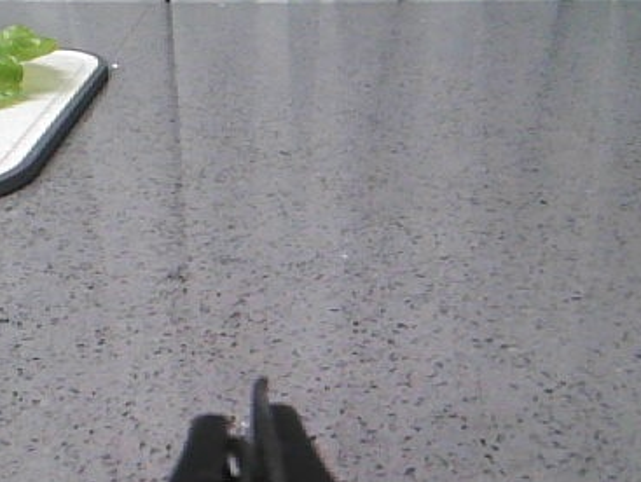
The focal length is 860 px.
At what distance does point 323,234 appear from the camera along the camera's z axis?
352 mm

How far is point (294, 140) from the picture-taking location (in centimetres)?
44.7

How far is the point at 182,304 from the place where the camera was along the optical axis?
30.0cm

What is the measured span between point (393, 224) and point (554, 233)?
6.3cm

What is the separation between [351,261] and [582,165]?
152mm

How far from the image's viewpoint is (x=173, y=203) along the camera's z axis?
0.38 metres

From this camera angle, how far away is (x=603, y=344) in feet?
0.94

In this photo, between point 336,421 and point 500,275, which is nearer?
point 336,421

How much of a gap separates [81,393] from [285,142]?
8.72 inches

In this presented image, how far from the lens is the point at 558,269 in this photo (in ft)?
1.09

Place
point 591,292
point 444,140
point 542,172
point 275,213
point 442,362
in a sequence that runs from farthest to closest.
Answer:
point 444,140
point 542,172
point 275,213
point 591,292
point 442,362

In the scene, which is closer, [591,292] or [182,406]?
[182,406]

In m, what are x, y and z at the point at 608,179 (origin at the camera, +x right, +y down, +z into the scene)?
(0.131, -0.028, 0.412)

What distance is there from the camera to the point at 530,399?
0.856ft

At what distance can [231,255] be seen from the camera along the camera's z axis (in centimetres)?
33.2

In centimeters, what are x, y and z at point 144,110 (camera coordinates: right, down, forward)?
(-10.1, -7.5, 48.6)

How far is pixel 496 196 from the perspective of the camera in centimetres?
39.0

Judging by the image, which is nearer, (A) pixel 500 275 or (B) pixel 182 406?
(B) pixel 182 406

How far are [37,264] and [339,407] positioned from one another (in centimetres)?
13.9

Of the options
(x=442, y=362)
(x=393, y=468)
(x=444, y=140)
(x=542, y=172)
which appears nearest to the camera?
(x=393, y=468)

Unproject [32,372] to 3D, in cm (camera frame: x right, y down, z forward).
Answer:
(-9.0, 4.1, 26.1)

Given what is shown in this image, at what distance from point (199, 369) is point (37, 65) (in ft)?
1.13

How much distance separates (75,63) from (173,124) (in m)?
0.12
